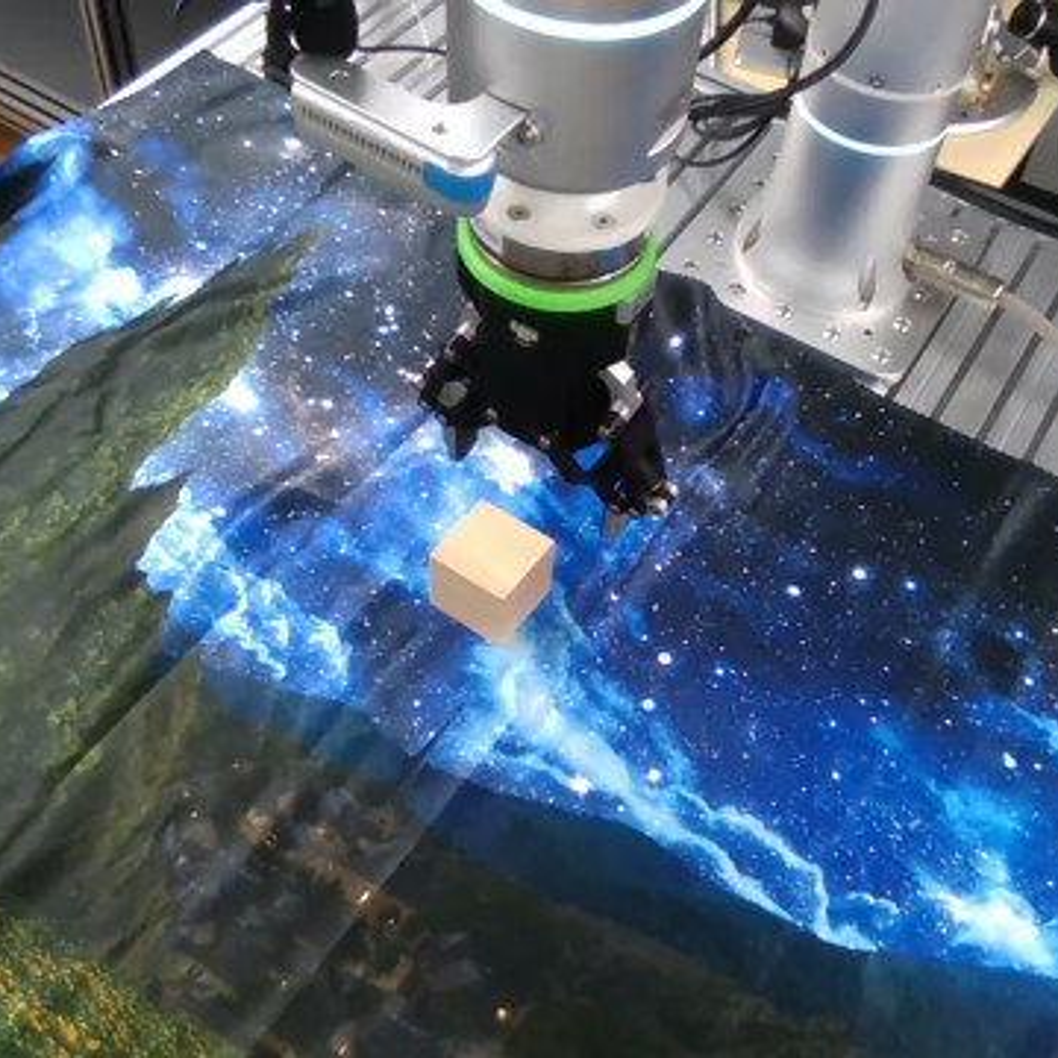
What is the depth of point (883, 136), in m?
1.006
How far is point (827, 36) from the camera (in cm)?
98.2
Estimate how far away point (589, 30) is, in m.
0.473
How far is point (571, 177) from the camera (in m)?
0.515
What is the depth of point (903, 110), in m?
0.987
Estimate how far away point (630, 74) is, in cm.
48.6
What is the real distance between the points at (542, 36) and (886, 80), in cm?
56.6
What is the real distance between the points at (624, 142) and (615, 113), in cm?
1.5
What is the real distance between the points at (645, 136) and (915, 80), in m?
0.528
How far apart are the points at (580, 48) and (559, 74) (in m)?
0.012
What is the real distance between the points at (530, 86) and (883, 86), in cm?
56.0
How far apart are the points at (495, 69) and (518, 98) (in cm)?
1.3
